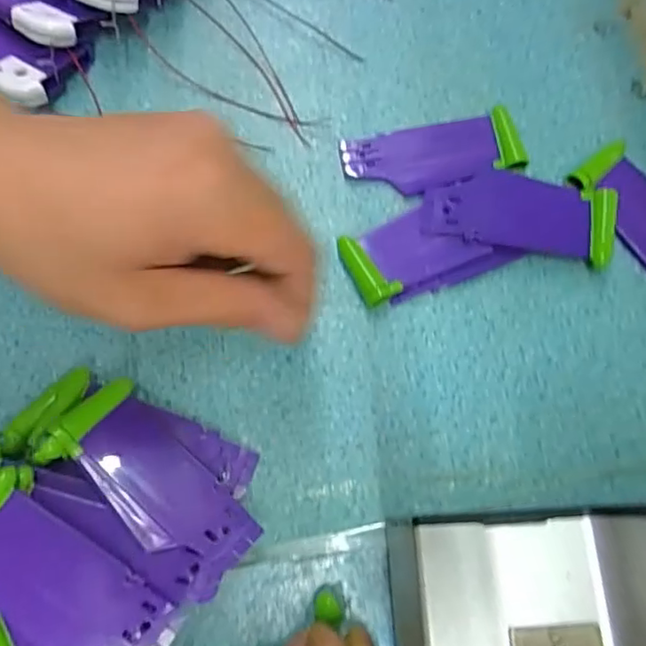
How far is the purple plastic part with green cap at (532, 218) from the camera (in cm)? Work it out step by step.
Edge pixels: (424, 197), (615, 230)
Real size ≈ 9.3 cm
Apparent size = √((615 − 424)² + (230 − 197)²) = 194 px
Focal length ≈ 590 px
Distance from the camera = focal length × real size / apparent size = 590 × 9.3 / 194 = 28.3 cm
